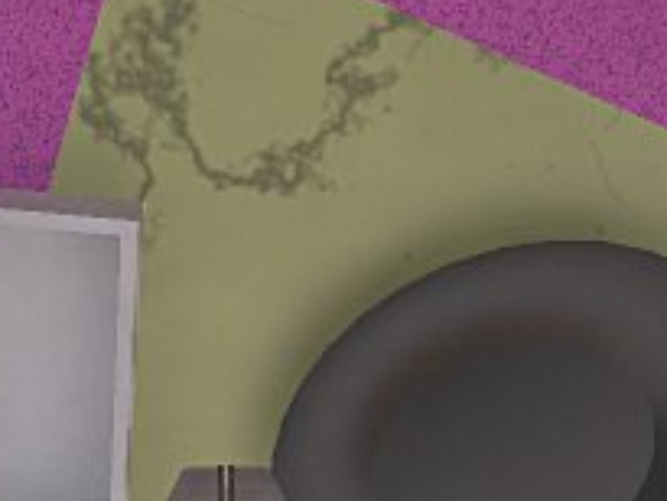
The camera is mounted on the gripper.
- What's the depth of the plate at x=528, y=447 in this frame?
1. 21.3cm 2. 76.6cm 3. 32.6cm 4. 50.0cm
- 3. 32.6cm
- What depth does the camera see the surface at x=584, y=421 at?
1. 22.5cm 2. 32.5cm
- 2. 32.5cm
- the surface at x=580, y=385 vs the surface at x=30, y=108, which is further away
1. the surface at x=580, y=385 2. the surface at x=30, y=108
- 1. the surface at x=580, y=385
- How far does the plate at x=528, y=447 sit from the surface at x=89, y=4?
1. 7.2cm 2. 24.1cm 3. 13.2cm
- 2. 24.1cm
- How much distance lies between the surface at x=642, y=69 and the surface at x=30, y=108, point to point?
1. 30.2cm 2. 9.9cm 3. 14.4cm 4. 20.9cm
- 4. 20.9cm
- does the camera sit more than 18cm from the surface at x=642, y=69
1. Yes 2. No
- 1. Yes
